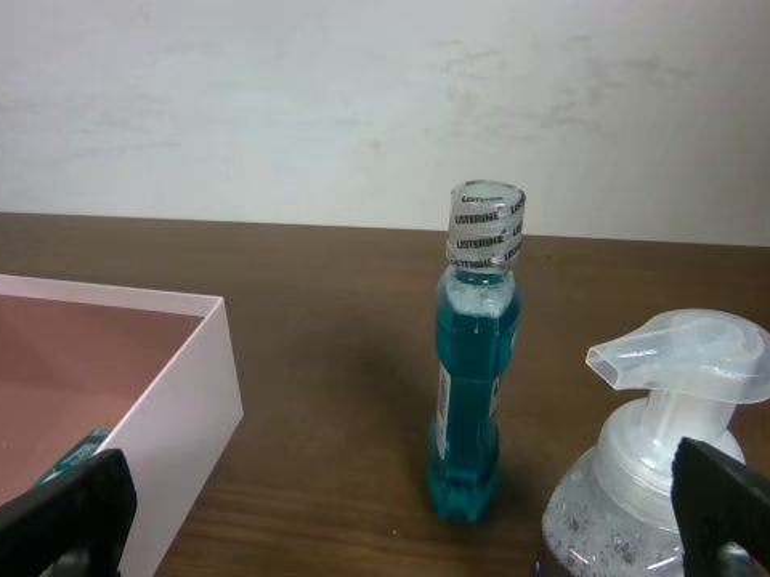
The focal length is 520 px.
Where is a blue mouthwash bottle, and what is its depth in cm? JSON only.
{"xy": [477, 289], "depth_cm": 21.7}
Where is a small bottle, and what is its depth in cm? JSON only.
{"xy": [698, 355], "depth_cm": 13.9}
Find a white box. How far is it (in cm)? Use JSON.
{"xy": [18, 359], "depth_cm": 36.0}
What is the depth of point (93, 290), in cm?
31.7
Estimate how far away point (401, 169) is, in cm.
58.8
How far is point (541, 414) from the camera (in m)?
0.35
